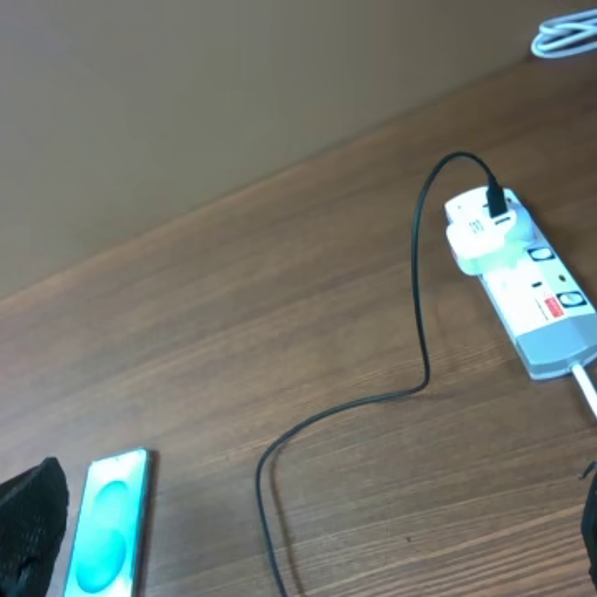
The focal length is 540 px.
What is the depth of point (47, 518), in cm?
8.8
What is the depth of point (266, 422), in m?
0.484
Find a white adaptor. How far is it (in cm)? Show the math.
Position in the image: (503, 249)
Opposite edges: (491, 300), (556, 257)
Apparent size = sqrt((556 - 491)^2 + (300 - 257)^2) = 78 px
Real size: about 6.8 cm
Distance from the camera = focal length * real size / apparent size = 540 * 6.8 / 78 = 47.1 cm
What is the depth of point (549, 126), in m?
0.590
